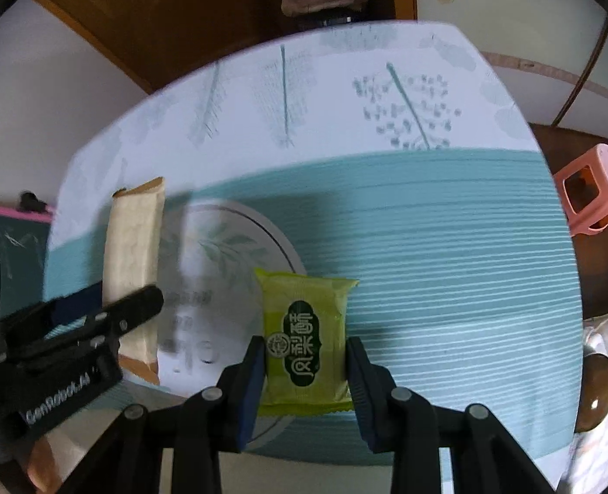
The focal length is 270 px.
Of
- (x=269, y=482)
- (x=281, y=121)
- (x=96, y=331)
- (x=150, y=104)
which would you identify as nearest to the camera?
(x=96, y=331)

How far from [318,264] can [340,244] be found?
2.0 centimetres

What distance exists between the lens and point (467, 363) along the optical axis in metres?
0.13

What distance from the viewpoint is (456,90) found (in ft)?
0.58

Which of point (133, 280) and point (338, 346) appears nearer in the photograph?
point (338, 346)

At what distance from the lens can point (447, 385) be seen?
13.1cm

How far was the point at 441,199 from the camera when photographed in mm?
162

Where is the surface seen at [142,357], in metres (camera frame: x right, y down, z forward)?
(-0.102, 0.067, 0.134)

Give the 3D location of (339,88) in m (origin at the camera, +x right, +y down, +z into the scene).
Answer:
(0.031, -0.144, 0.209)

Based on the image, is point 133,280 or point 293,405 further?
point 133,280

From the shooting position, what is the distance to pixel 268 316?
11.0 centimetres

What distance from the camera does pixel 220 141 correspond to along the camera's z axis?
22.9 cm

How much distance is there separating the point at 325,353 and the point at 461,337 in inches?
3.79

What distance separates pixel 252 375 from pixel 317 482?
127mm

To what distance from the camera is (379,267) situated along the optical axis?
0.535 feet

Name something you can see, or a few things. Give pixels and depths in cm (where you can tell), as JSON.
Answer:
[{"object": "table", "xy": [434, 244], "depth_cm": 15.6}, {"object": "small green snack packet", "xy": [304, 340], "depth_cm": 10.5}, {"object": "pink stool", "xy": [595, 188]}, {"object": "round leaf emblem", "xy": [226, 253], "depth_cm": 19.6}]

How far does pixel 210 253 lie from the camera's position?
0.20 metres

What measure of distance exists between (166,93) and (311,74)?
0.721 ft
